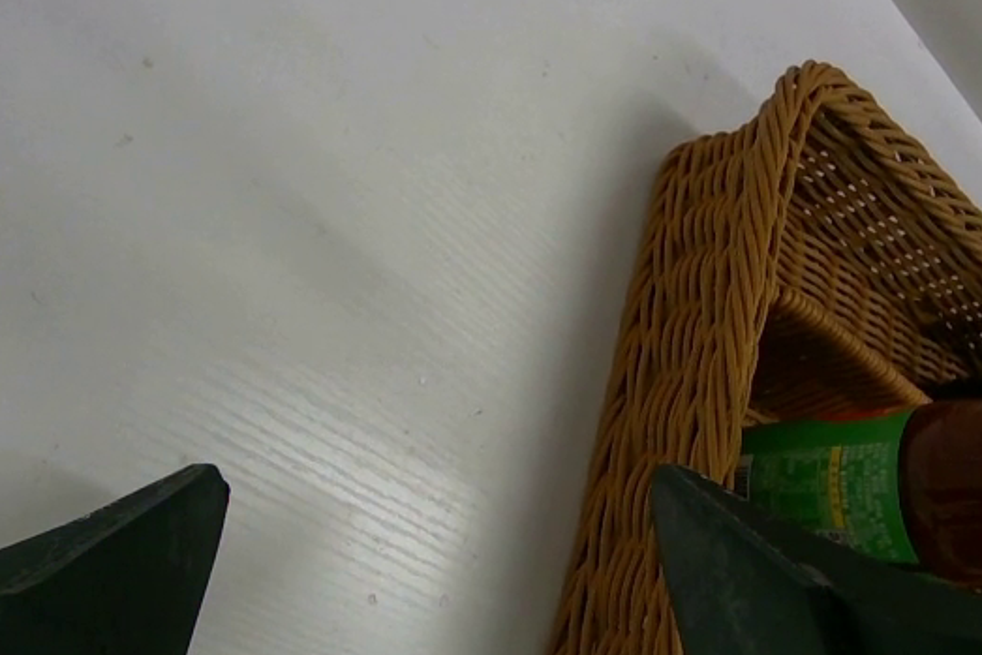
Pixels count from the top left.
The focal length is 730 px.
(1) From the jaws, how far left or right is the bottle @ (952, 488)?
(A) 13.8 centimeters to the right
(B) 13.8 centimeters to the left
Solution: (A)
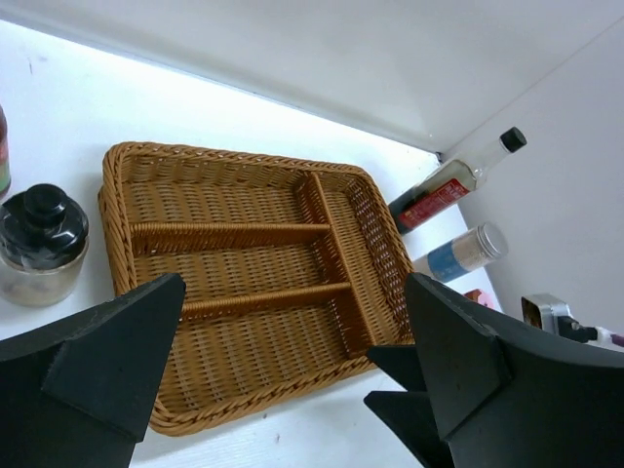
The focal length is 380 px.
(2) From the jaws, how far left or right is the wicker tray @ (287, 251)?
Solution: 1.9 centimeters to the left.
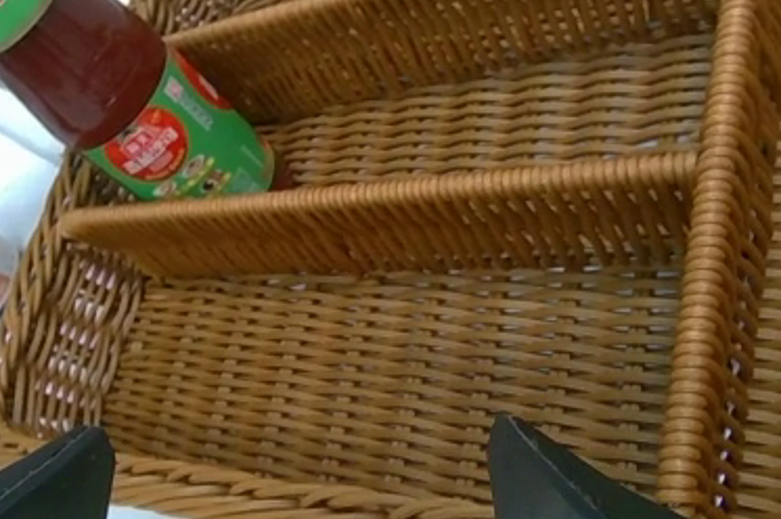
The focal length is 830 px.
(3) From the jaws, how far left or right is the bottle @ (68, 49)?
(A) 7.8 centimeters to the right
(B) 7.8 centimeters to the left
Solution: (B)
